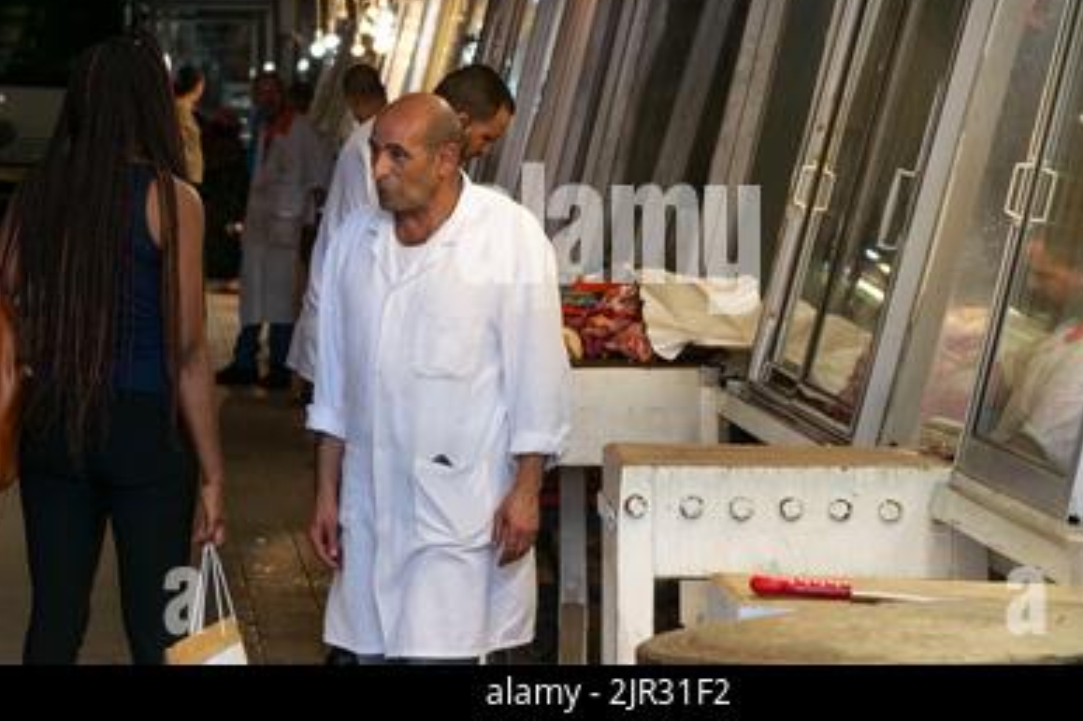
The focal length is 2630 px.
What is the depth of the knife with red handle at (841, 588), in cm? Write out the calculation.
Endpoints: (749, 590), (932, 596)
Actual size ≈ 38.2 cm
Apparent size = √((932 - 749)² + (596 - 590)²) = 183 px
Depth = focal length × actual size / apparent size = 2630 × 38.2 / 183 = 549.0 cm
